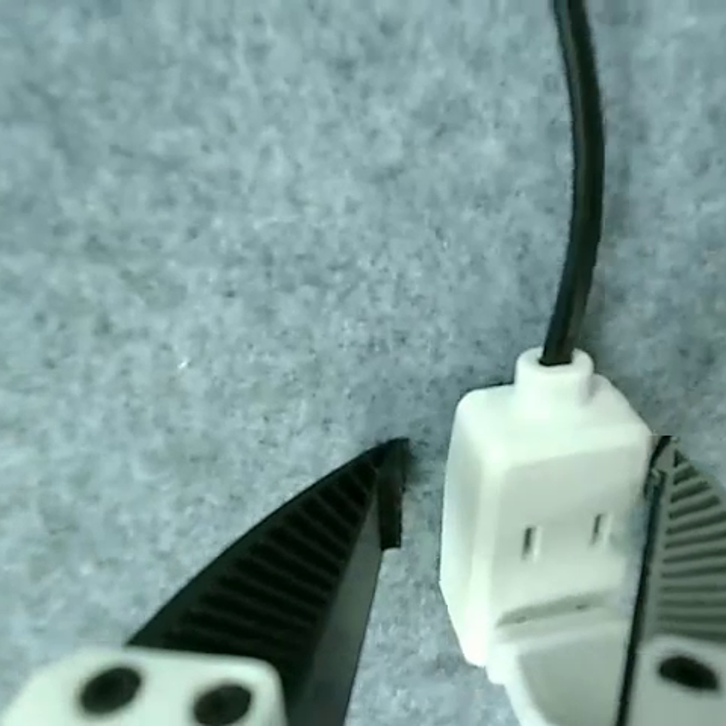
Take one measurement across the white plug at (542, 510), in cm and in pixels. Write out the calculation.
True span ~ 2.8 cm
Edges: (445, 494), (615, 522)
Apparent span = sqrt((615 - 445)**2 + (522 - 494)**2) = 172 px
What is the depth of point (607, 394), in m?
0.107
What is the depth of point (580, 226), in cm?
9.3
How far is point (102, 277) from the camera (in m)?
0.089
